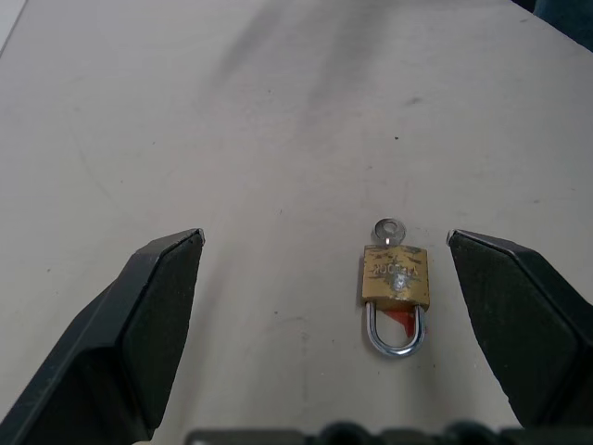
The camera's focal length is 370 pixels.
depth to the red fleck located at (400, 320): 5 in
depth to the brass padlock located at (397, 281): 5 in
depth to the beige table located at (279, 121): 8 in
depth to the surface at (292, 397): 4 in
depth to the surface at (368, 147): 7 in
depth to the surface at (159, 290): 3 in
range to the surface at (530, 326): 3 in
